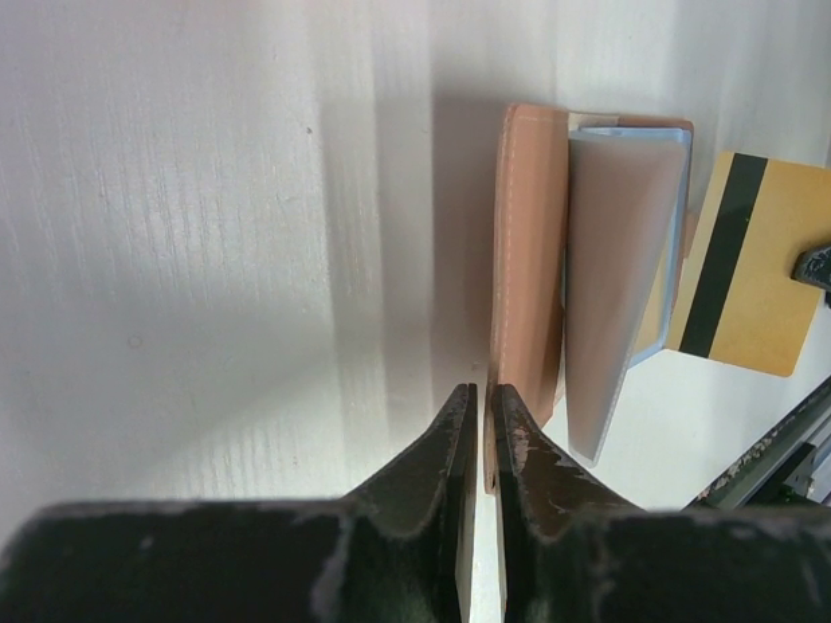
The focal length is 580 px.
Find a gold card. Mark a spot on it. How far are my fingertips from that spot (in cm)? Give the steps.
Where the fingertips would meet: at (485, 396), depth ≈ 14.9 cm
Gold card: at (773, 269), depth ≈ 23.5 cm
Ahead = object depth - fingertip depth = 23.5 - 14.9 = 8.6 cm
Right of the fingertips ≈ 11.6 cm
Down from the fingertips ≈ -4.1 cm
Distance = sqrt(ahead^2 + right^2 + down^2) = sqrt(8.6^2 + 11.6^2 + (-4.1)^2) = 15.0 cm
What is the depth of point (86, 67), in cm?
10.2
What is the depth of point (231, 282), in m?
0.13
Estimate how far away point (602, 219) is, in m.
0.16
